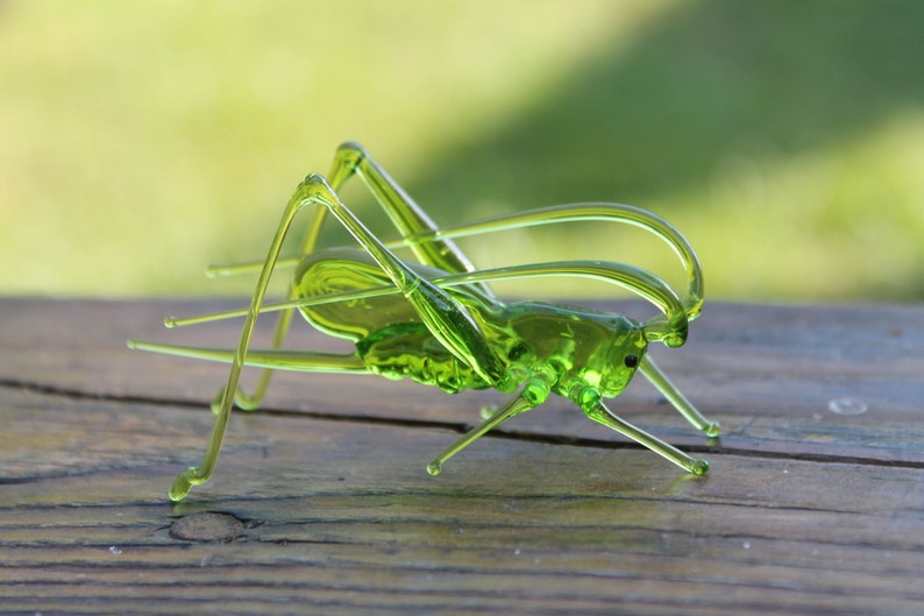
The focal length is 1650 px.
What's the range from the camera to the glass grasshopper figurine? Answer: 263 millimeters
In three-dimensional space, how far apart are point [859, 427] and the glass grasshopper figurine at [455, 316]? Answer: 73 millimeters
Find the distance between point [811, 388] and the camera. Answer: 298 millimeters
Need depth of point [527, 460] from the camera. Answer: 276 millimeters
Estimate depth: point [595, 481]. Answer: 266 millimeters
